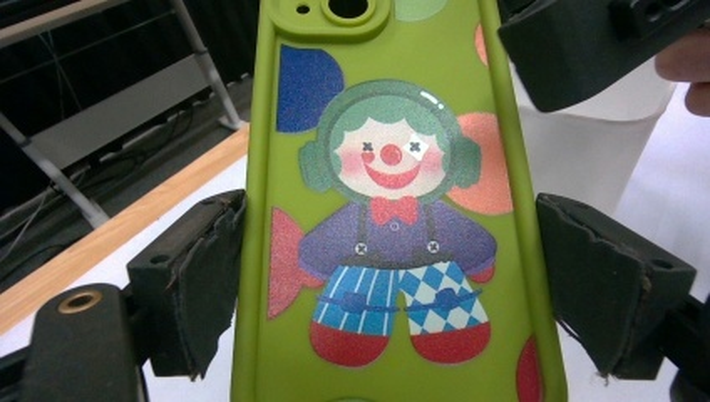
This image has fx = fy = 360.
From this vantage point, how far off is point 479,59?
0.101 metres.
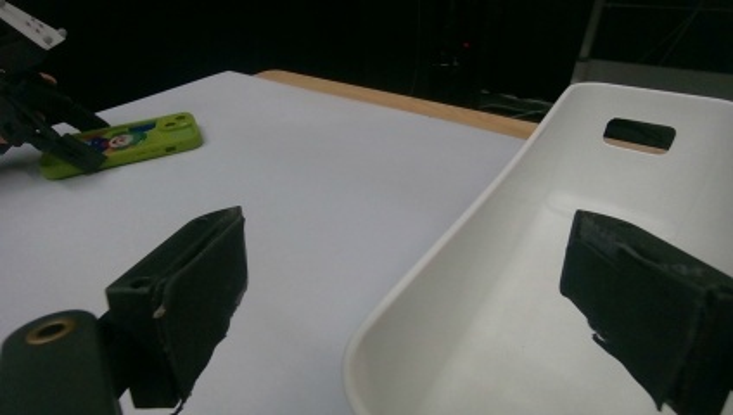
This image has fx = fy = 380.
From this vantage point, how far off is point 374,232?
0.285 metres.
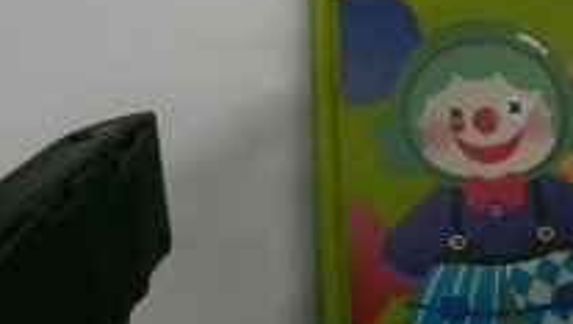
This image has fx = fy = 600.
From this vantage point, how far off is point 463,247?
0.120 metres.
